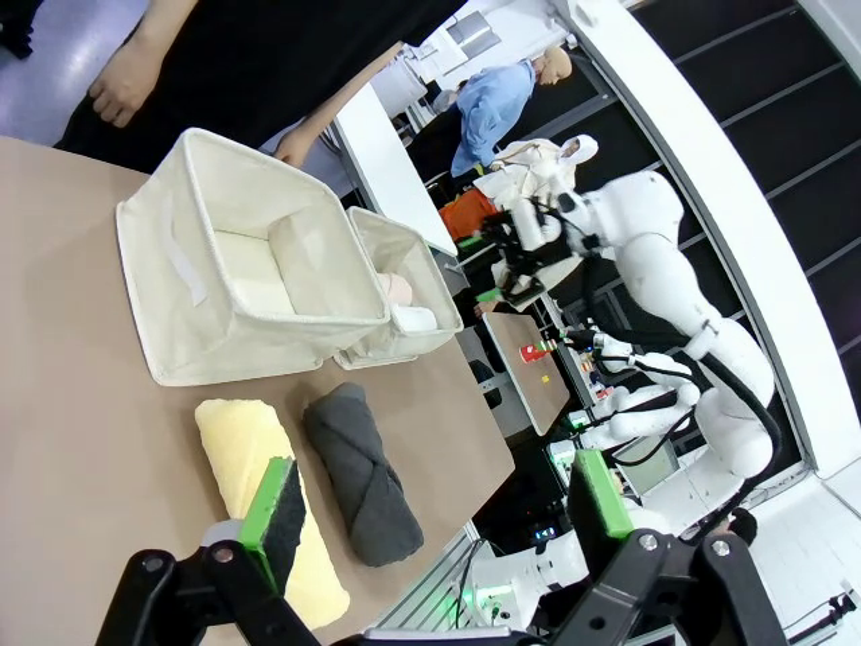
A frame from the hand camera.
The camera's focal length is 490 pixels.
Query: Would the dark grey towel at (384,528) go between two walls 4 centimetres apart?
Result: no
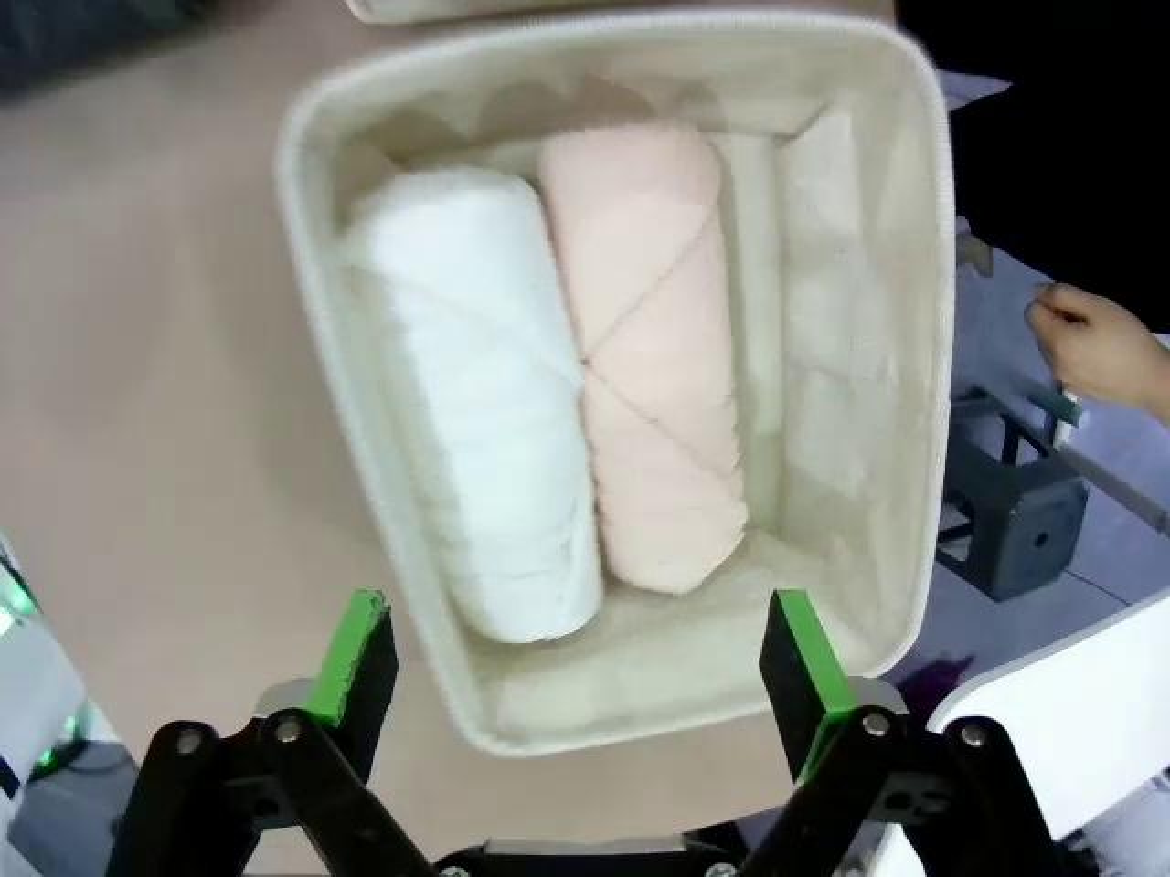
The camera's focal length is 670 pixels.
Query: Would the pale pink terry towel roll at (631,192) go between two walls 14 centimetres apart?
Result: yes
